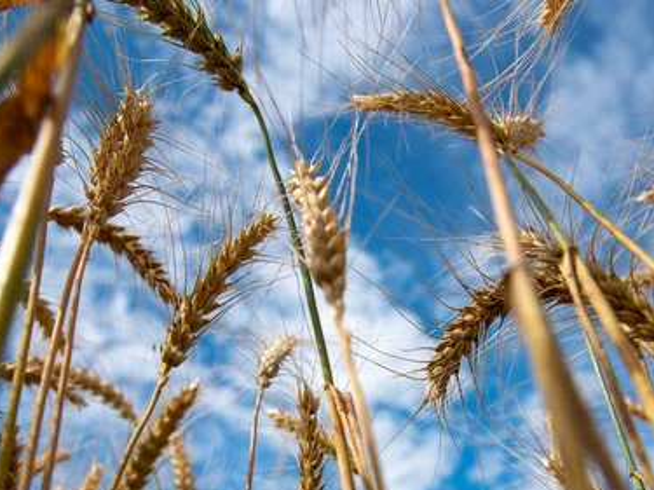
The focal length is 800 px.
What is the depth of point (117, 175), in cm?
34.1
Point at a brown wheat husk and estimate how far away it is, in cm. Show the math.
Location: (454, 115)
Edge pixels: (353, 96), (543, 136)
Span in the image = sqrt((543 - 353)^2 + (136 - 96)^2) = 194 px
Real span ≈ 9.0 cm
Distance = focal length * real span / span in the image = 800 * 9.0 / 194 = 37.1 cm
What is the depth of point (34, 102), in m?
0.18
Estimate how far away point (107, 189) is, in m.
0.34
